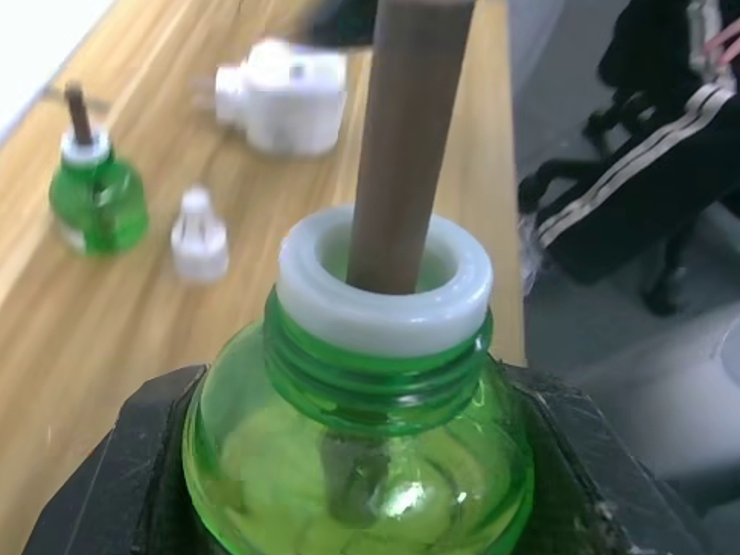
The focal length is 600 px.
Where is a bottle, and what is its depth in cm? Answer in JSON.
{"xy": [358, 532], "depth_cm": 6.5}
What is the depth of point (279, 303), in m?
0.066
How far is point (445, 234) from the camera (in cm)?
6.9
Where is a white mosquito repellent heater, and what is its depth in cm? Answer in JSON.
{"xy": [280, 95], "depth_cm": 32.3}
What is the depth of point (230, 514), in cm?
6.7
